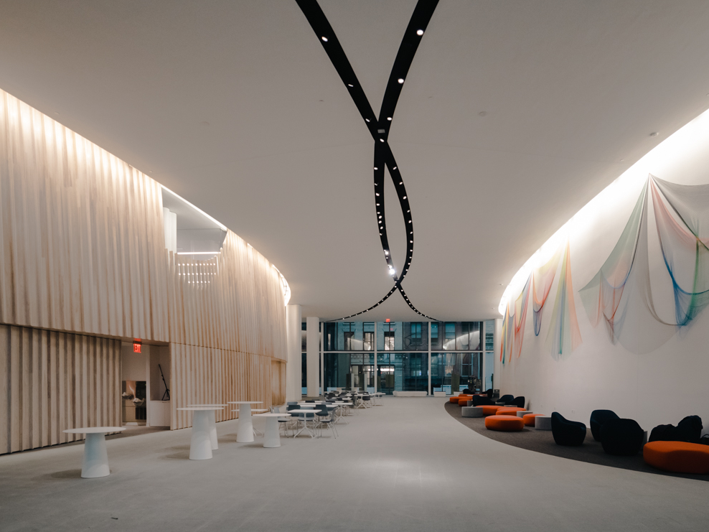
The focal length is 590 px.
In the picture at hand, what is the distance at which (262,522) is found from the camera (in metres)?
5.12

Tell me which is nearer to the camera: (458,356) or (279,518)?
(279,518)

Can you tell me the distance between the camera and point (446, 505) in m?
5.64

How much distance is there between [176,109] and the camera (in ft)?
27.2

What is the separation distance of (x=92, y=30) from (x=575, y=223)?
1193 centimetres

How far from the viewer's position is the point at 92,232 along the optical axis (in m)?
11.1

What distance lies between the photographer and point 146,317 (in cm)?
1284

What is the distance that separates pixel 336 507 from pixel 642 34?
227 inches

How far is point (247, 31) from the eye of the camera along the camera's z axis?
20.6 feet

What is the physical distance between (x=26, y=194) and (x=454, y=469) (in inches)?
296

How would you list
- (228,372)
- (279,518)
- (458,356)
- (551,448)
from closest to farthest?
(279,518)
(551,448)
(228,372)
(458,356)

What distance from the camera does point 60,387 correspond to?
10952 mm

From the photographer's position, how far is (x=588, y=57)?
657 cm

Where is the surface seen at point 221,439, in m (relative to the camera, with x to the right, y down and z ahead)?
(-2.50, 3.29, 11.83)

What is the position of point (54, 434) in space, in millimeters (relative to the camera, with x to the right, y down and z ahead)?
(-5019, 2820, 10717)

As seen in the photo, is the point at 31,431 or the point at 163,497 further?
the point at 31,431

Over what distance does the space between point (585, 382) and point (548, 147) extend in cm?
686

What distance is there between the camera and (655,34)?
6043mm

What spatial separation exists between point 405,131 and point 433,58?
2152mm

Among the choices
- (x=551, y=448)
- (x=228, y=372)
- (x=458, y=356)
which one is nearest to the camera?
(x=551, y=448)

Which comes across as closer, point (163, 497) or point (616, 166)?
point (163, 497)

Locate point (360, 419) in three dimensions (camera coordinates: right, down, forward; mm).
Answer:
(226, 4325, 17092)

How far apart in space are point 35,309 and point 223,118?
170 inches
